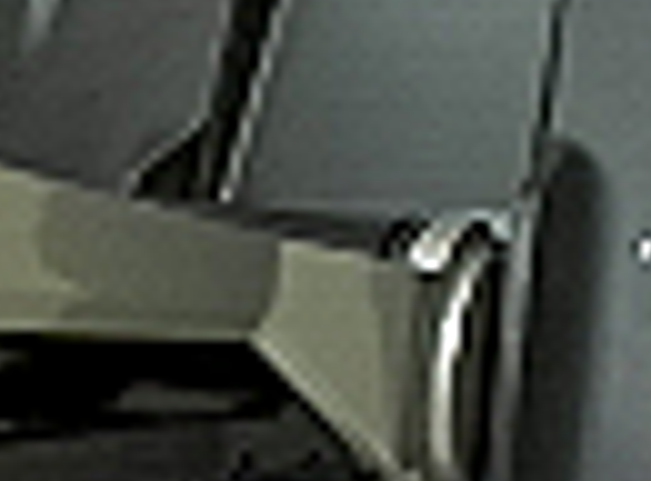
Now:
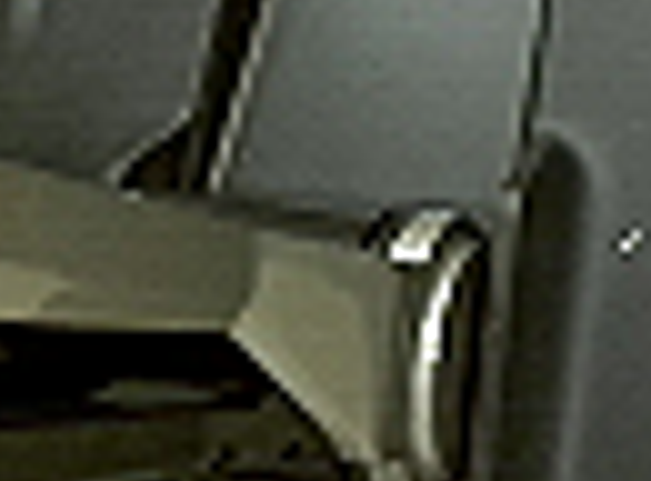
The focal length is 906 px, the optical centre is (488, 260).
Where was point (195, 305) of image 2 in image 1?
[215, 315]
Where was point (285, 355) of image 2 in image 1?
[305, 365]
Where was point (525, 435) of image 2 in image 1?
[544, 444]
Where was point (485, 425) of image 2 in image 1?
[504, 435]
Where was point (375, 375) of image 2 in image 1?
[395, 385]
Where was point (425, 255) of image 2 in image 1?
[445, 262]
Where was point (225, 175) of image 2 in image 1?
[237, 187]
